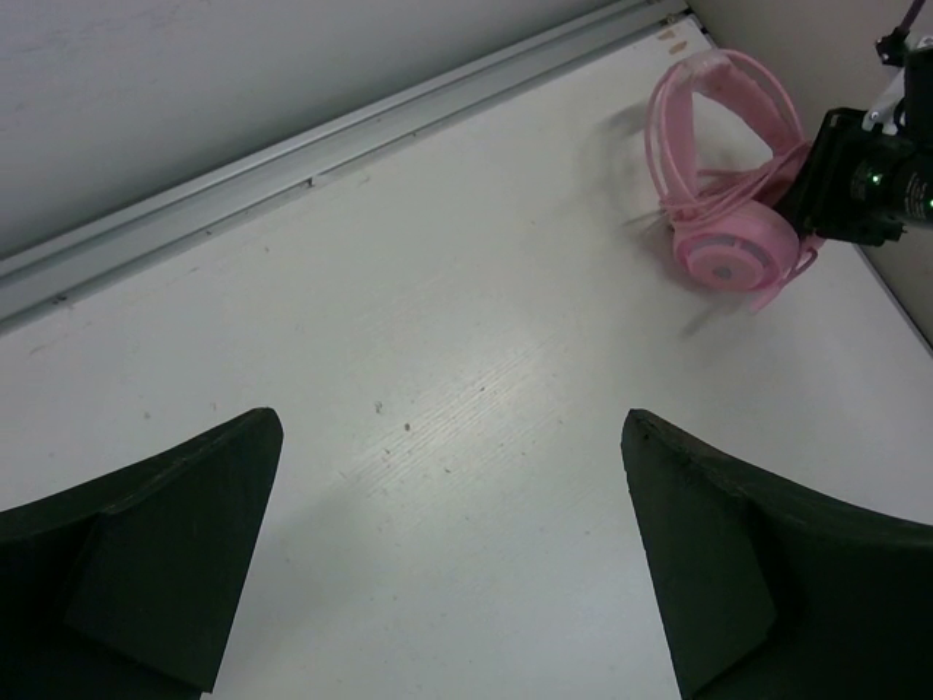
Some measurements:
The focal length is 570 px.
I need to center on the headphones. Shift left or right? Tell me briefly.
Right for the headphones.
Along the gripper's forward direction, how far do the fingertips have left to the headphones? Tell me briefly.
11.6 inches from the fingertips.
